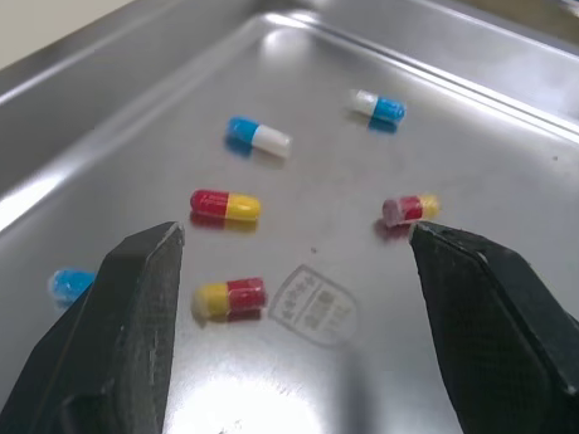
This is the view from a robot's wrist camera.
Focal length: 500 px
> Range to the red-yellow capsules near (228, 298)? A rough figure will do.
~12 cm
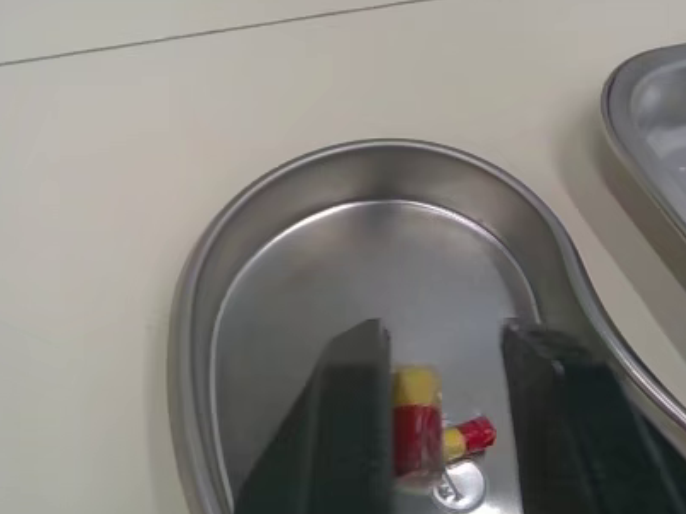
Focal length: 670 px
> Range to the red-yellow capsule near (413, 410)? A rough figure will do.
~11 cm
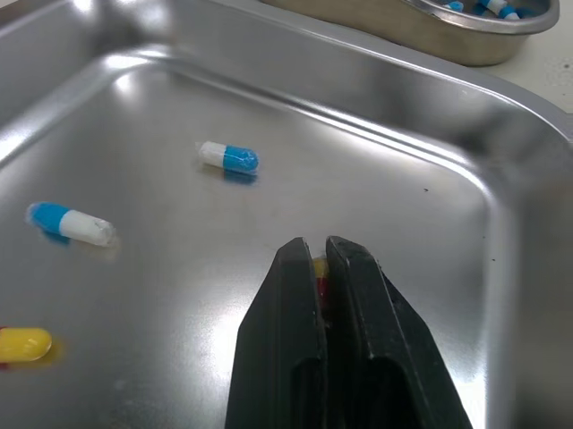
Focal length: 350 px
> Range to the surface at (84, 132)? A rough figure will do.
~12 cm
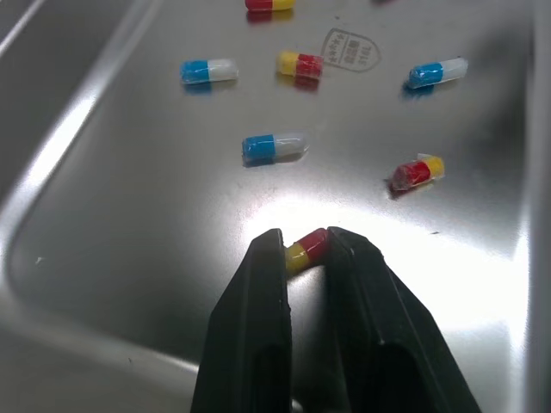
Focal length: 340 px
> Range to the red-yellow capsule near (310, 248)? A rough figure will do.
~10 cm
